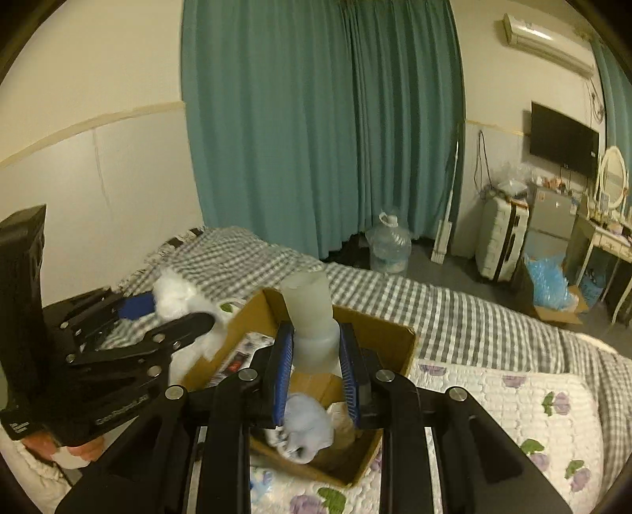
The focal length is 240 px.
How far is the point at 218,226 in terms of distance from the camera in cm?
89.5

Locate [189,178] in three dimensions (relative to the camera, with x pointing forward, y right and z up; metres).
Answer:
(0.711, -0.426, 0.293)

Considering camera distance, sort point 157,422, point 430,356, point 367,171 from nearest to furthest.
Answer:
point 157,422
point 430,356
point 367,171

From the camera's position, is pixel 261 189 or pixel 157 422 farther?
pixel 261 189

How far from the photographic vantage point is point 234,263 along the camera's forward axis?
575mm

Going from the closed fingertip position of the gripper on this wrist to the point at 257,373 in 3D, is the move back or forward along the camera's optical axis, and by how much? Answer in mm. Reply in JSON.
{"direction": "back", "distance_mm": 49}

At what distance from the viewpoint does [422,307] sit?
1.361ft

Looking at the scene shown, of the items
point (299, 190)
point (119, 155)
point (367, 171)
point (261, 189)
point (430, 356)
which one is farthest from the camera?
point (367, 171)

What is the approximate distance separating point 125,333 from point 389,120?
2126 millimetres

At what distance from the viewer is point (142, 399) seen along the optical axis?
0.081 m

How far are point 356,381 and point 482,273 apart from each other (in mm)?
1810

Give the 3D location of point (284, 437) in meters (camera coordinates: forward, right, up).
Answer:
(0.183, -0.028, -0.159)

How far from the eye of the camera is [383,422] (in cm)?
6.3

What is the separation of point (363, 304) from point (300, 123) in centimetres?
118.4

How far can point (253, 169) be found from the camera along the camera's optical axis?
3.439 feet

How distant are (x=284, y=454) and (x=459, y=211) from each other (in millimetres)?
2042

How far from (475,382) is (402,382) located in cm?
31.2

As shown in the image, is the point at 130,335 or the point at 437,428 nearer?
the point at 437,428

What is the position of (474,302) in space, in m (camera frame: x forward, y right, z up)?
(0.397, 0.308, -0.072)

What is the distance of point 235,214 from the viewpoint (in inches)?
40.92

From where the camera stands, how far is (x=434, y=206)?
186.4cm

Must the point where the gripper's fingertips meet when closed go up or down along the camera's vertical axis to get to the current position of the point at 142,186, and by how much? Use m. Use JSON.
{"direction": "up", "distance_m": 0.271}

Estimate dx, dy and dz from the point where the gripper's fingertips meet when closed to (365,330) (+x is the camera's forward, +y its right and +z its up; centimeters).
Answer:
(15.6, 6.0, -4.2)

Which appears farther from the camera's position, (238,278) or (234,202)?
(234,202)

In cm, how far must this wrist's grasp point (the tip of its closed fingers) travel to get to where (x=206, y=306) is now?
8.2

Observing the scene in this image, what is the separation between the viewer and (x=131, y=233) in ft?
1.866

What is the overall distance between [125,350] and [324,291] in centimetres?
11.4
